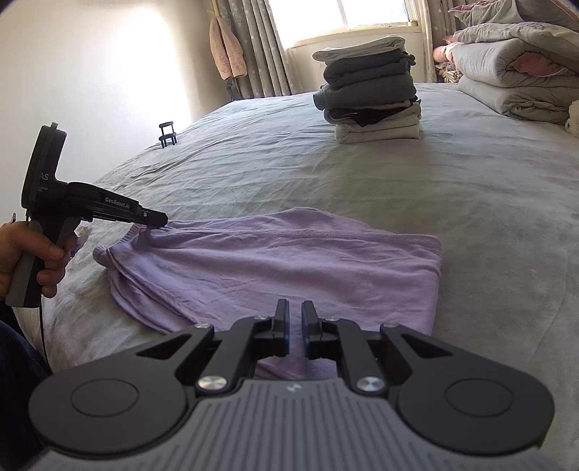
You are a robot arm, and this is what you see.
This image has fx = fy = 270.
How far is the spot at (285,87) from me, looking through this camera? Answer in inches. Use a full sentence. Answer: Along the camera's viewing axis, the spot at (285,87) is 90.4 inches out.
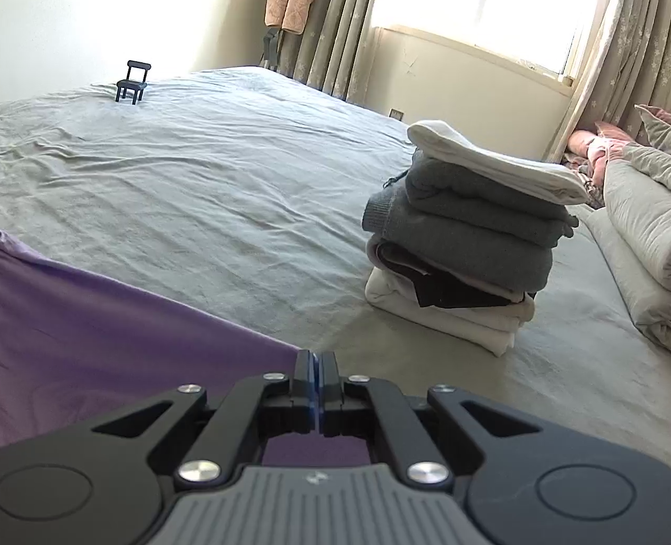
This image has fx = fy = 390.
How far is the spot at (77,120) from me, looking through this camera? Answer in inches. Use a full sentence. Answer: Along the camera's viewing axis, the spot at (77,120) is 25.4 inches out.
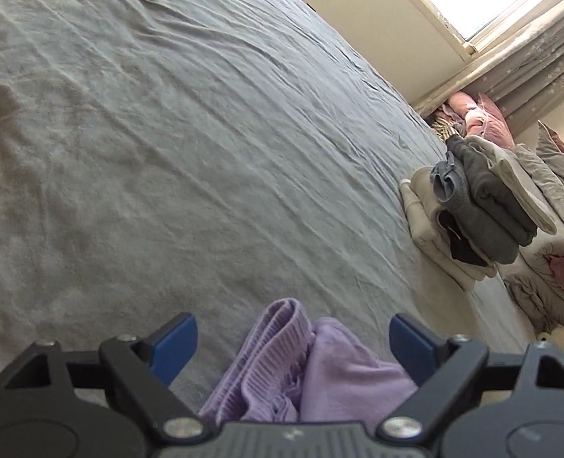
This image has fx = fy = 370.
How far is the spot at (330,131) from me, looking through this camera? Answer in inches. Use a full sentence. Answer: Along the camera's viewing axis, the spot at (330,131) is 21.7 inches out.
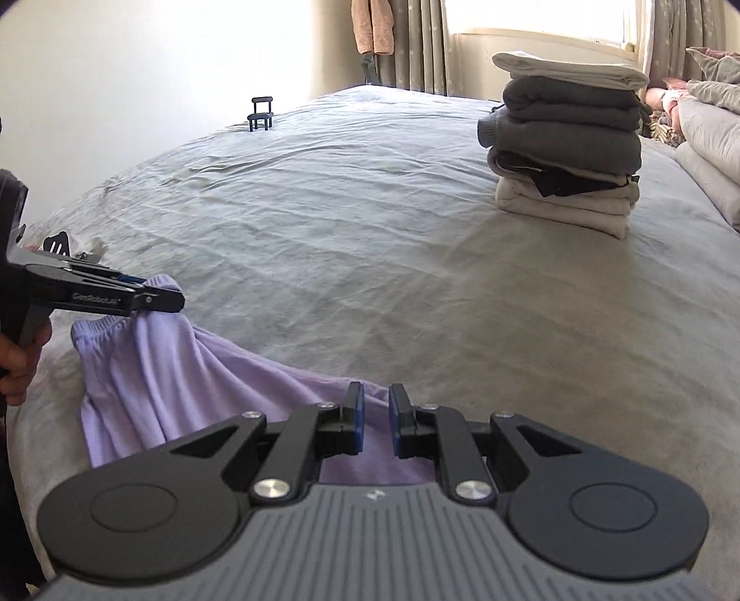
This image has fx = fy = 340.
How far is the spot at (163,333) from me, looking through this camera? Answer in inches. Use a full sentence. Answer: Along the camera's viewing axis, the spot at (163,333) is 8.5 inches out.
